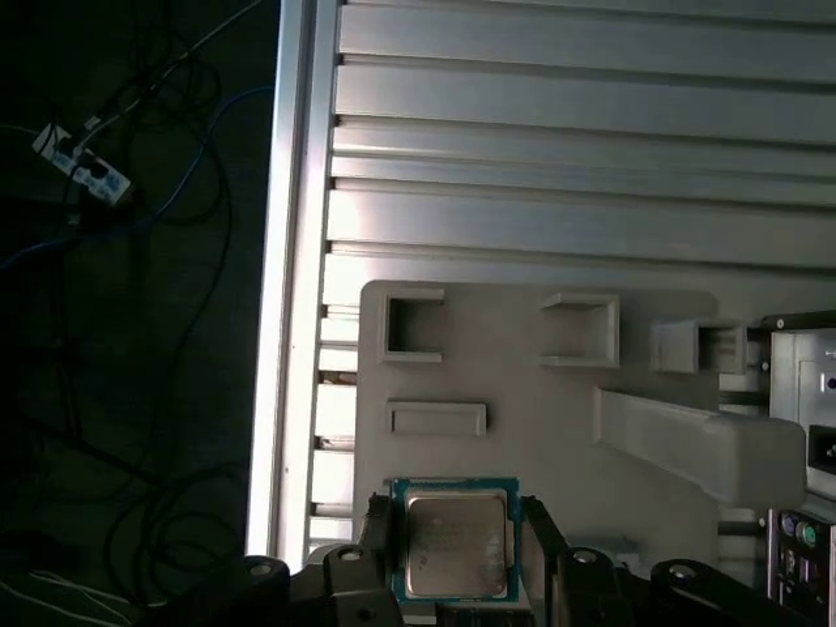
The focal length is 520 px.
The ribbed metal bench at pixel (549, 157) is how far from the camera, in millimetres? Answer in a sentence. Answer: The distance between the lens and the ribbed metal bench at pixel (549, 157) is 324 mm.
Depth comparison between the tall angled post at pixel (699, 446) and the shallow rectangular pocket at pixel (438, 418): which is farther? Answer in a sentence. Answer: Of the tall angled post at pixel (699, 446) and the shallow rectangular pocket at pixel (438, 418), the one with the larger depth is the shallow rectangular pocket.
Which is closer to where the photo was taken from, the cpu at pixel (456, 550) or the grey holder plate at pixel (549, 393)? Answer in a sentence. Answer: The nearer to the camera, of the cpu at pixel (456, 550) and the grey holder plate at pixel (549, 393), is the cpu.
